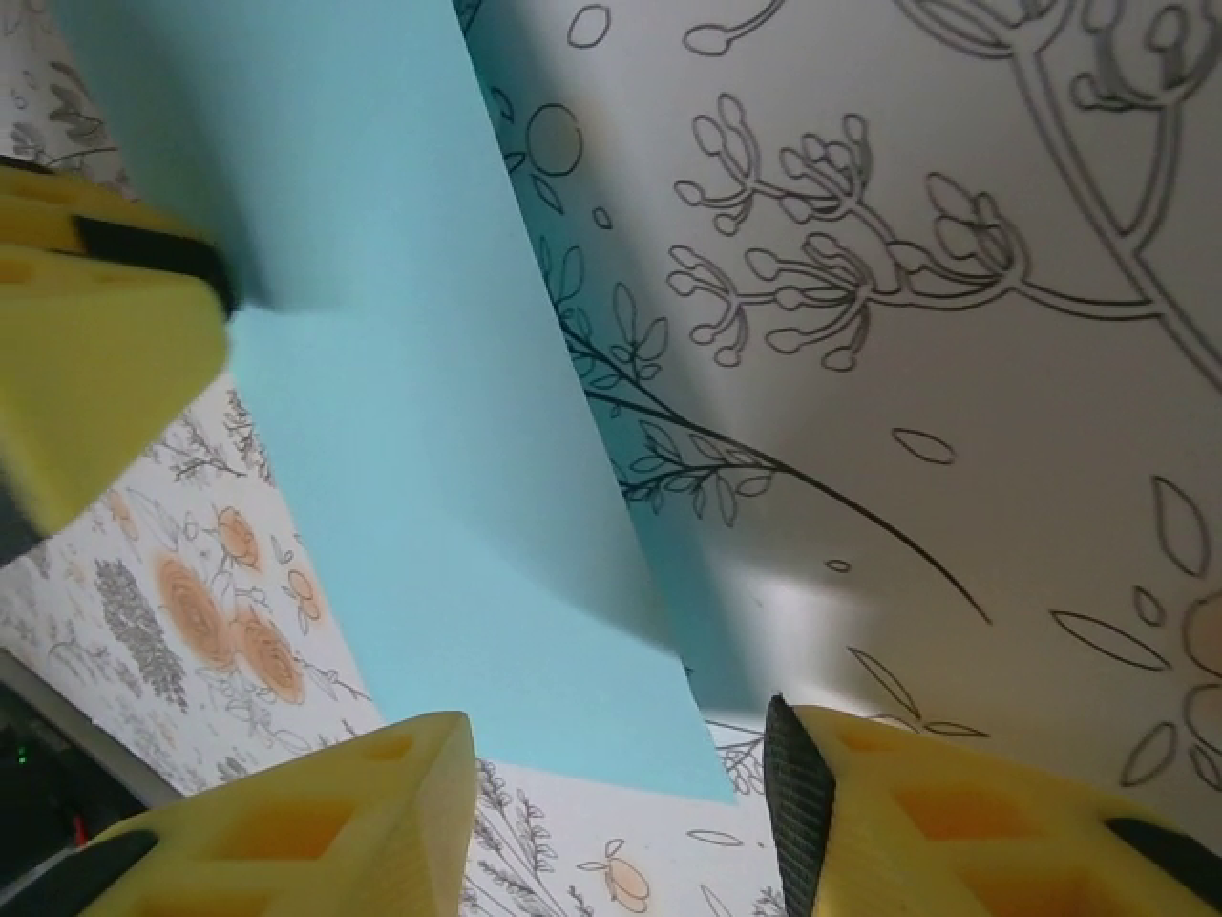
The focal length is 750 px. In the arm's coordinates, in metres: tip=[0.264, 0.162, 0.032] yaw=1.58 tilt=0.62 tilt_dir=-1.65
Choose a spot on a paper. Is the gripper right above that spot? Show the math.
Paper: pixel (316, 132)
Spot straight below the gripper: (713, 648)
Offset right in the image: about -0.070 m
Offset up in the image: about 0.073 m
Image right, in the arm's axes = (cos(yaw), sin(yaw)) = (cos(1.58), sin(1.58)) = (-0.009, 1.000)
Image up, in the arm's axes = (-sin(yaw), cos(yaw)) = (-1.000, -0.009)
Move = offset right * image right + offset up * image up = -0.070 * (-0.009, 1.000) + 0.073 * (-1.000, -0.009) = (-0.072, -0.071) m
Target = tip + move = (0.264, 0.162) + (-0.072, -0.071) = (0.192, 0.091) m
Distance to move = sqrt((-0.072)^2 + (-0.071)^2) = 0.101 m
Lined up (within 0.02 m)? 0.101 >= 0.02, so no
